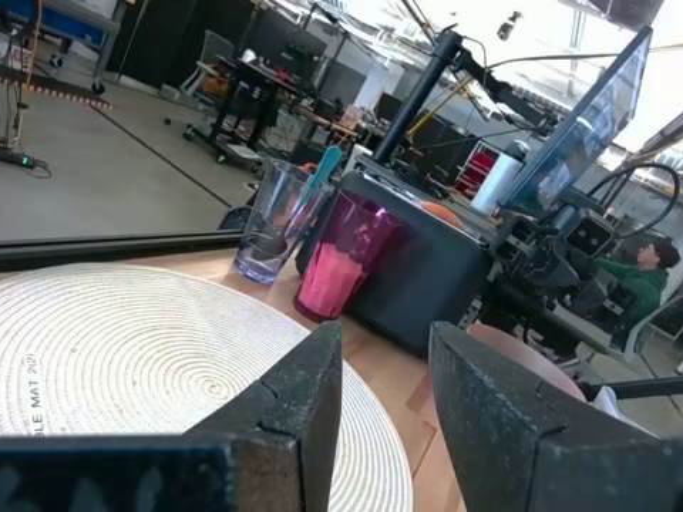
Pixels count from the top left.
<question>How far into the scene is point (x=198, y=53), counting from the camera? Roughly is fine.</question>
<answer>approximately 493 cm</answer>
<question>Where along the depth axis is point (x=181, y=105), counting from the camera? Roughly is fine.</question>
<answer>approximately 534 cm</answer>
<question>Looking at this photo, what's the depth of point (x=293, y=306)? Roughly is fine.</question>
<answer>approximately 59 cm</answer>
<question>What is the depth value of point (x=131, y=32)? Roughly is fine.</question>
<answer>approximately 463 cm</answer>
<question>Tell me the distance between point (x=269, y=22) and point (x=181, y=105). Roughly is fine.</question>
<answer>approximately 149 cm</answer>
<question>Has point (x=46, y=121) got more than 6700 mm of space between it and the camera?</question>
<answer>no</answer>
